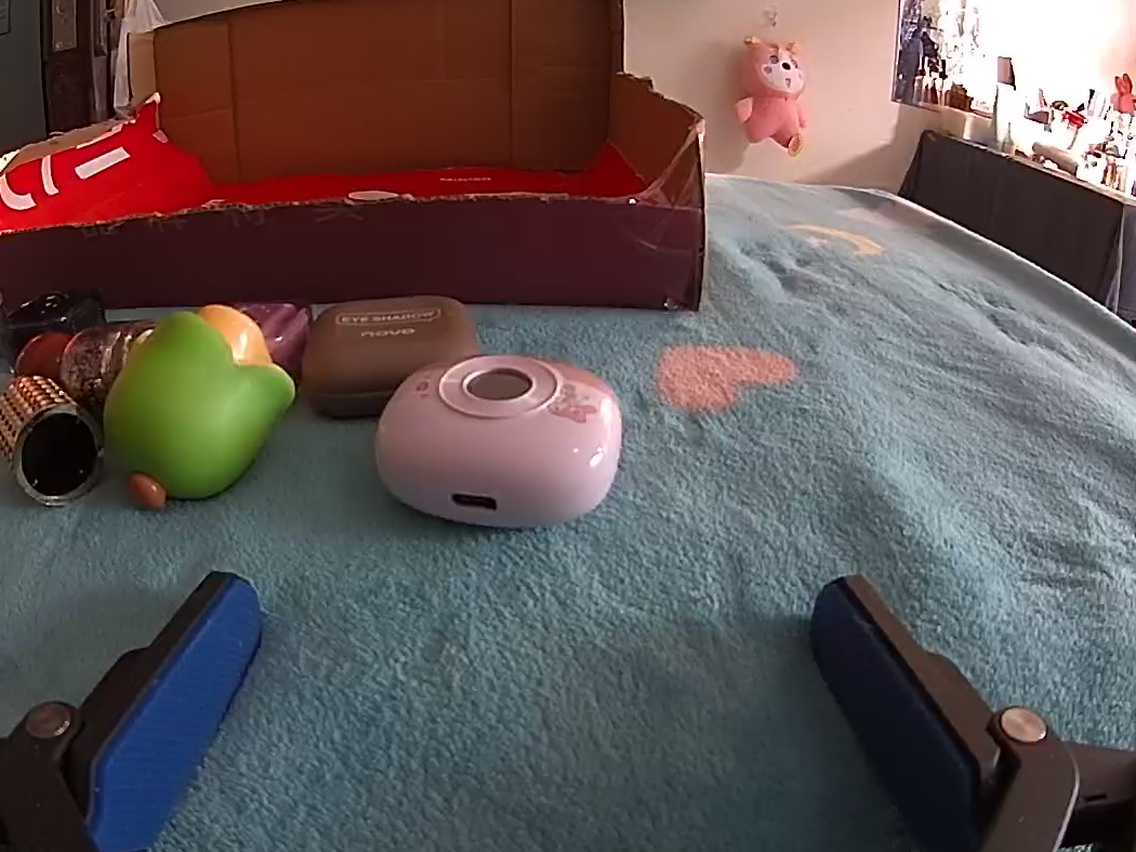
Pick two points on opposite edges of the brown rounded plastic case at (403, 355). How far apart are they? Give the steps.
Physical span ≈ 4.6 cm
Edges: (302, 365), (478, 349)
Span in the image = sqrt((478 - 302)^2 + (365 - 349)^2) = 177 px
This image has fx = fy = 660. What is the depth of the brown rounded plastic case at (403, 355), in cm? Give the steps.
Distance from the camera = focal length * physical span / span in the image = 660 * 4.6 / 177 = 17.2 cm
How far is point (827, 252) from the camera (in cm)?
32.2
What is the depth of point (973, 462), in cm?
15.2
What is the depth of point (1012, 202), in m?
0.996
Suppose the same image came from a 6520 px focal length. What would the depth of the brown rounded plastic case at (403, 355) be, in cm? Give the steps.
Distance from the camera = focal length * physical span / span in the image = 6520 * 4.6 / 177 = 169.4 cm
